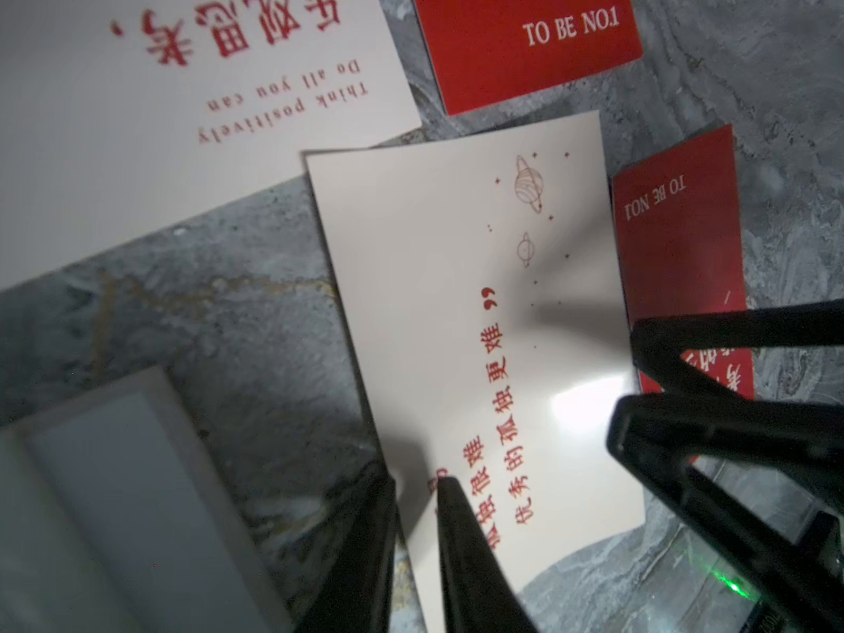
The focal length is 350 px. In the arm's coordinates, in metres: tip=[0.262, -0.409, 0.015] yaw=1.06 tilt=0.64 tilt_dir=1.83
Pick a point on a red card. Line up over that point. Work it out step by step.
Red card: pixel (506, 49)
Spot straight below the gripper: (410, 490)
Offset right in the image ≈ 0.031 m
Offset up in the image ≈ 0.121 m
Image right, in the arm's axes = (cos(yaw), sin(yaw)) = (cos(1.06), sin(1.06)) = (0.489, 0.872)
Image up, in the arm's axes = (-sin(yaw), cos(yaw)) = (-0.872, 0.489)
Move = offset right × image right + offset up × image up = 0.031 × (0.489, 0.872) + 0.121 × (-0.872, 0.489) = (-0.090, 0.086) m
Goal = tip + move = (0.262, -0.409) + (-0.090, 0.086) = (0.172, -0.323) m
Distance to move = √((-0.090)² + 0.086²) = 0.124 m
Lined up before moving (within 0.02 m)? 0.124 ≥ 0.02, so no
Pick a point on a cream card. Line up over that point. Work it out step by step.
Cream card: pixel (470, 227)
Spot straight below the gripper: (410, 490)
Offset right in the image ≈ 0.019 m
Offset up in the image ≈ 0.070 m
Image right, in the arm's axes = (cos(yaw), sin(yaw)) = (cos(1.06), sin(1.06)) = (0.489, 0.872)
Image up, in the arm's axes = (-sin(yaw), cos(yaw)) = (-0.872, 0.489)
Move = offset right × image right + offset up × image up = 0.019 × (0.489, 0.872) + 0.070 × (-0.872, 0.489) = (-0.052, 0.051) m
Goal = tip + move = (0.262, -0.409) + (-0.052, 0.051) = (0.210, -0.358) m
Distance to move = √((-0.052)² + 0.051²) = 0.073 m
Lined up before moving (within 0.02 m)? 0.073 ≥ 0.02, so no
